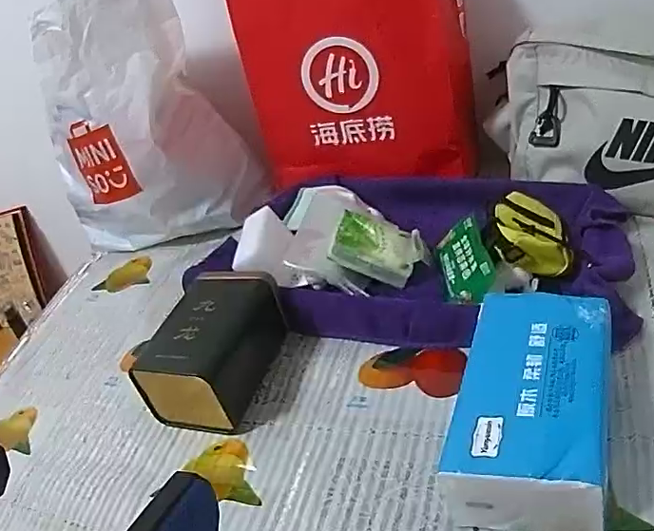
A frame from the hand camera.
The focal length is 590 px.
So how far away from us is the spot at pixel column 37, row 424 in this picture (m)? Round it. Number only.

0.49

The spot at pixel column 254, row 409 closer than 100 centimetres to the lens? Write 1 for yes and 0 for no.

1

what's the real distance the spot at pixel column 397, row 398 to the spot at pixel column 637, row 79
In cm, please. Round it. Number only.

38

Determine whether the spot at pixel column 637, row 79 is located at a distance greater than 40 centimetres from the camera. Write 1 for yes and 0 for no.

1

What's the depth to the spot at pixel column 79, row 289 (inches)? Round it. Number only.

27

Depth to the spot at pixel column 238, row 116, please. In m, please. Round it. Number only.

0.78

